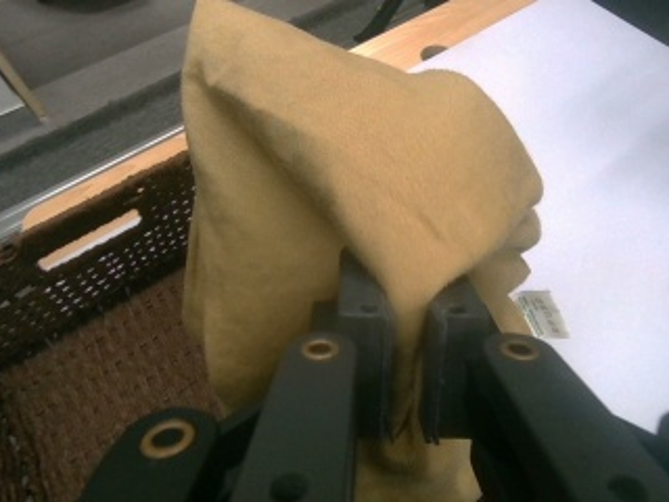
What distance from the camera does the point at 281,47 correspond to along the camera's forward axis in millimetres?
96

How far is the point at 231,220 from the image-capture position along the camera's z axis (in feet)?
0.327

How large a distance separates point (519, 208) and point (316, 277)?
1.92 inches

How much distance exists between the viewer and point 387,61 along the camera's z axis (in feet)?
2.001

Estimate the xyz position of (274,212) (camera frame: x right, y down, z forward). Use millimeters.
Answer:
(-13, -8, 99)

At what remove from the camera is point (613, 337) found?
1.321 feet

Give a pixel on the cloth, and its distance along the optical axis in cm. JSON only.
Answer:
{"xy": [343, 178], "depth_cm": 8.8}

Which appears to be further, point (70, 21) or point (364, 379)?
point (70, 21)

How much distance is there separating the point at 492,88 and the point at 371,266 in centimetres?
55.3

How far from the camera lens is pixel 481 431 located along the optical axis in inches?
2.93

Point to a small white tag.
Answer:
[544,312]

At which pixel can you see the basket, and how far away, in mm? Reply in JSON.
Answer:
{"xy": [30, 314], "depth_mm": 367}

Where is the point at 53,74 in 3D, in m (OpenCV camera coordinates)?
(-0.893, -0.562, 1.460)

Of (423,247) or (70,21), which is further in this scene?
(70,21)

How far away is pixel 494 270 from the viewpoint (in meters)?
0.113

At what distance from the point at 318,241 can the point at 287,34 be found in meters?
0.045

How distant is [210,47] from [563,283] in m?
0.422

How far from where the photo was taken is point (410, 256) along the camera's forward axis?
0.087 m

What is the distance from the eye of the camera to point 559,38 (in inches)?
24.27

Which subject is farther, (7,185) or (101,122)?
(101,122)
